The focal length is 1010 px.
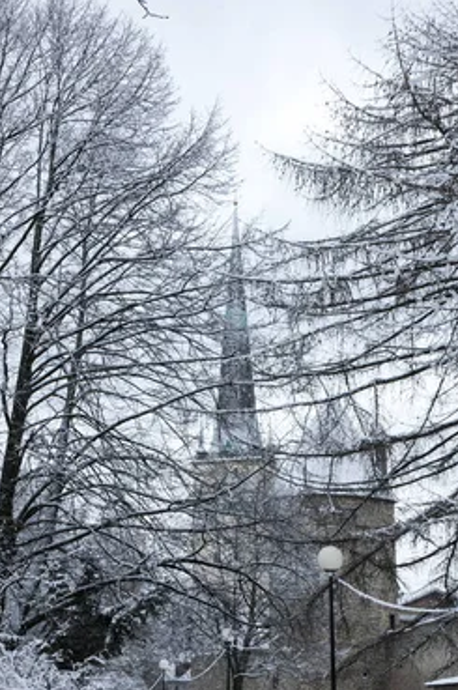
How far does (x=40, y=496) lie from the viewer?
1447cm

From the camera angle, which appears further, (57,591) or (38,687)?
(57,591)

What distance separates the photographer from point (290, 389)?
14557 mm

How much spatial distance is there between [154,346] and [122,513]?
231 centimetres

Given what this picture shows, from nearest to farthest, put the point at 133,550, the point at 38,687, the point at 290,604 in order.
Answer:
1. the point at 38,687
2. the point at 133,550
3. the point at 290,604

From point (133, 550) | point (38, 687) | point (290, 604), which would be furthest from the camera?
point (290, 604)

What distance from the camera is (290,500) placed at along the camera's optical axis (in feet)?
49.4

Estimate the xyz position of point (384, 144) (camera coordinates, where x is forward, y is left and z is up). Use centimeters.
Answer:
(1559, -237, 304)

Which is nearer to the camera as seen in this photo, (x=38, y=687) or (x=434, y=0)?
(x=38, y=687)

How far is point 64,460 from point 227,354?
8.99ft

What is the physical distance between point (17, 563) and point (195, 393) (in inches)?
125

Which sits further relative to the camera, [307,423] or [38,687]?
[307,423]

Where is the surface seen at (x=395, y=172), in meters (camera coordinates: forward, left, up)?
(14.74, -2.40, 2.48)

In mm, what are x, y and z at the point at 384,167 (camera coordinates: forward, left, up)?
(13001, -1975, 2255)

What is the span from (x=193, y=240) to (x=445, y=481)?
5.49 metres

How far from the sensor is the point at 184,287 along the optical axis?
13944mm

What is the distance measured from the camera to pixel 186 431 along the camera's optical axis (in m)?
13.9

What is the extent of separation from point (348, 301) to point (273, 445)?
2318 millimetres

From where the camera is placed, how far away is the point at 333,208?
15.8 meters

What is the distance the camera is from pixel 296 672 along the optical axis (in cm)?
4222

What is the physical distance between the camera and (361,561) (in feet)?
50.5

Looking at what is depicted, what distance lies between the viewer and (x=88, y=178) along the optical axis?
1393 cm

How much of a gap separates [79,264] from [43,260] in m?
0.52
